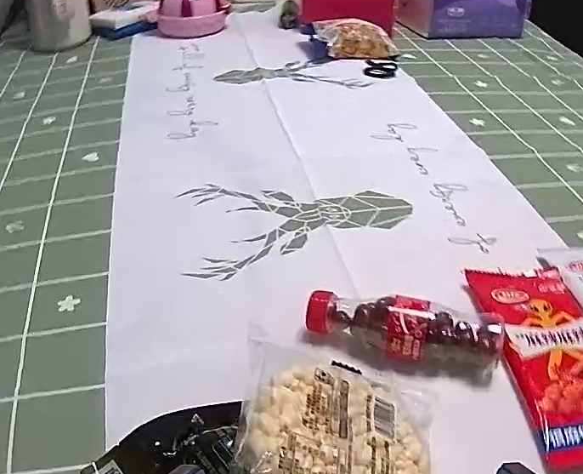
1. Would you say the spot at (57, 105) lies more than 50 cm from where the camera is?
yes
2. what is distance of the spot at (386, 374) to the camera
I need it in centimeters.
30.7 cm
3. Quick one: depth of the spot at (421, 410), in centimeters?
28.9 cm
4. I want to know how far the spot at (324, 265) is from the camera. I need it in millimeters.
384 mm
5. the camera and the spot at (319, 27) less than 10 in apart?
no
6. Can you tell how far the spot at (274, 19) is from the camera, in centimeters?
83.9 cm
